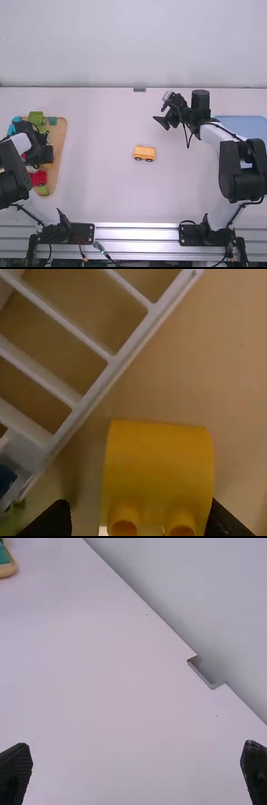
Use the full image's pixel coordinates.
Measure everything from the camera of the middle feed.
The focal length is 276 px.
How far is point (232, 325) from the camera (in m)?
0.080
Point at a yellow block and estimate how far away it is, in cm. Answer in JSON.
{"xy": [160, 461], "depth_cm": 7.6}
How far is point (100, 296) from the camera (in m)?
0.079
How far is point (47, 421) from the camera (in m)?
0.089
